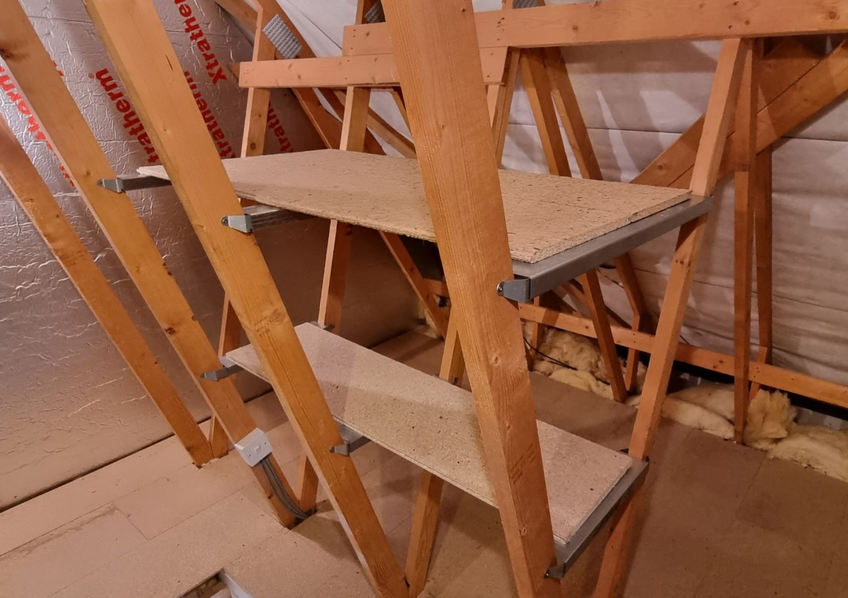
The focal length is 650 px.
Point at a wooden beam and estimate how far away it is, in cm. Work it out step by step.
Location: (335, 263)
Edge pixels: (304, 507), (359, 90)
Size in pixels = √((359 − 304)² + (507 − 90)²) = 421 px
Real size ≈ 140.0 cm
Depth = focal length × real size ÷ size in pixels = 650 × 140.0 ÷ 421 = 216.2 cm
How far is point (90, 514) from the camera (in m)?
2.418
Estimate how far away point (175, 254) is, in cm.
265.5
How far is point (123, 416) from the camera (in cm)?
266.1
